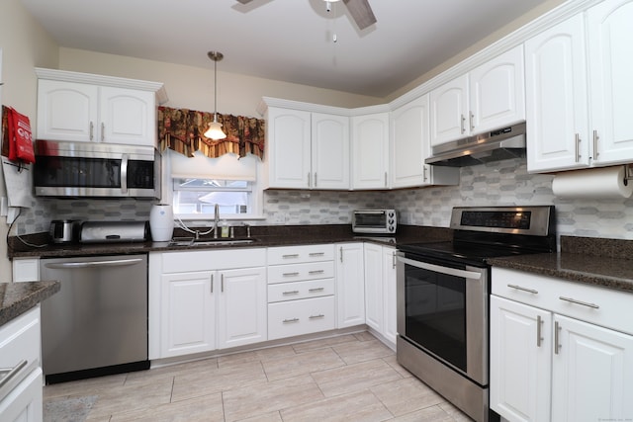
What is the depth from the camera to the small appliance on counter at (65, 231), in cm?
223.6
